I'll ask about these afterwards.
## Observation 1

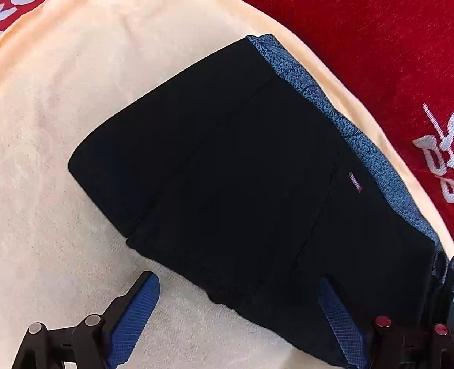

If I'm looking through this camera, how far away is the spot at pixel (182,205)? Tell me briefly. About 11.1 centimeters.
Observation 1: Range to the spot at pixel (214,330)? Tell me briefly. It's roughly 12.3 centimeters from the lens.
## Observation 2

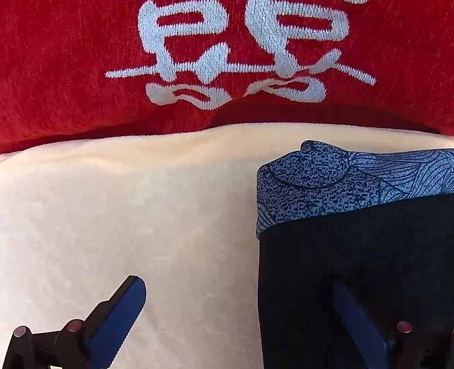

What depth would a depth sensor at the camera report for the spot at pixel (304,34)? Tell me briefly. Roughly 10.6 centimeters.
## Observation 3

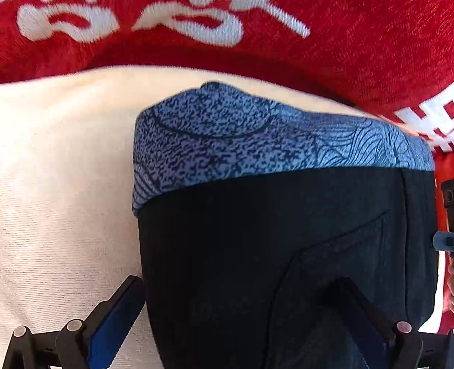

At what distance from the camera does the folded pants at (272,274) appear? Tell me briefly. Approximately 9.2 centimeters.
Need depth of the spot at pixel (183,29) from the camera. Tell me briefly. It's about 11.6 centimeters away.
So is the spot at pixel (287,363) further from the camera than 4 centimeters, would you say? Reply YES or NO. YES
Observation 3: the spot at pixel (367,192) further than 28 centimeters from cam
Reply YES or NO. NO
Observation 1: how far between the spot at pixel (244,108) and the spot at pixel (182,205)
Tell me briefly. Close to 7.5 centimeters.
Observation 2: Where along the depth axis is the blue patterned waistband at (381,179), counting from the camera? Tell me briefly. 9.4 centimeters or so.
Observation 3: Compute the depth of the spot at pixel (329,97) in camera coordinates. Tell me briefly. It's roughly 20.7 centimeters from the lens.
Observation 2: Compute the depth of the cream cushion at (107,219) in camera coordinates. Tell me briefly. About 19.1 centimeters from the camera.
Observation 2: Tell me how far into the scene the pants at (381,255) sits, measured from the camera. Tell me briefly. 8.9 centimeters from the camera.
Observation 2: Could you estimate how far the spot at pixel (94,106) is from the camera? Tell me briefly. Somewhere near 16.1 centimeters.
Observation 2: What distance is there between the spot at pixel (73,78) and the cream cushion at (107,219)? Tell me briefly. Close to 13.1 centimeters.
